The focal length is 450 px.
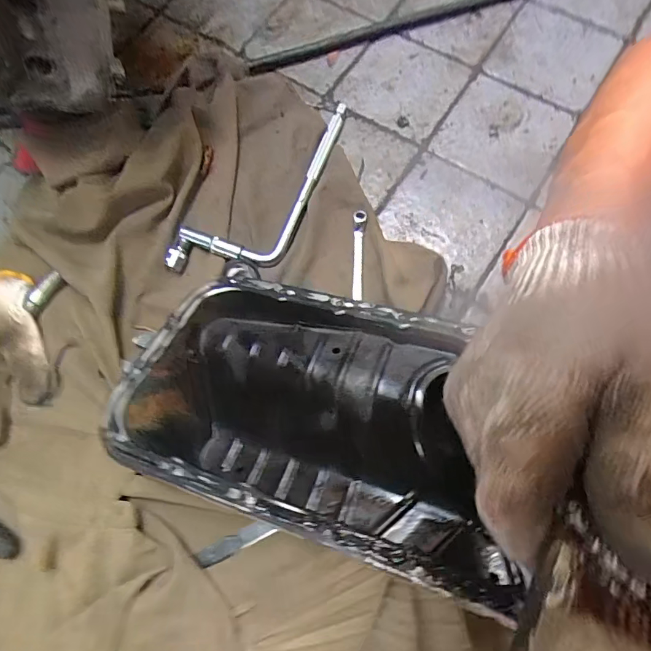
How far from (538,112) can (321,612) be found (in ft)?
2.10

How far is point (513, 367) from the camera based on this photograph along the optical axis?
0.558 ft

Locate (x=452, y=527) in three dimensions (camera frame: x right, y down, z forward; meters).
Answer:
(0.102, 0.163, 0.364)

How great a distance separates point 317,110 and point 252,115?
0.09 m

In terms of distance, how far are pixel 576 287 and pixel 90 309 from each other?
48.3cm

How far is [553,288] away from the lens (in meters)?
0.19

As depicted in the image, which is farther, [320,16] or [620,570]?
[320,16]

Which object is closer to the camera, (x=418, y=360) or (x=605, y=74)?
(x=418, y=360)

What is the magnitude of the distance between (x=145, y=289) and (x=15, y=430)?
200mm

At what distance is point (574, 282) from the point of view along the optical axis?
0.619ft

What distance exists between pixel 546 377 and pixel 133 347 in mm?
461

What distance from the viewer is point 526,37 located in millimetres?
603

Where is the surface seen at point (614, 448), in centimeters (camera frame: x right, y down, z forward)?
(9.5, 4.0, 14.8)

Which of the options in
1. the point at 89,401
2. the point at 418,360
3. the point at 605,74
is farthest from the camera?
the point at 605,74

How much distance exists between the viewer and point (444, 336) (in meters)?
0.40

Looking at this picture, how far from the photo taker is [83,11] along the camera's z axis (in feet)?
1.44

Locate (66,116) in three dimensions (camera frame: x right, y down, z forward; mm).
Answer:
(-300, -242, 524)

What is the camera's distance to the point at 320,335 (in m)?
0.43

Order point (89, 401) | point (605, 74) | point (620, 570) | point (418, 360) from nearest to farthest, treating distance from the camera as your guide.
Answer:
point (620, 570), point (418, 360), point (89, 401), point (605, 74)

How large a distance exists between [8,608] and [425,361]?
46.4 centimetres

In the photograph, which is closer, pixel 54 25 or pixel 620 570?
pixel 620 570

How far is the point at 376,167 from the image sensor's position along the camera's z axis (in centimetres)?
58.4

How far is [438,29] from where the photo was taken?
0.61 metres
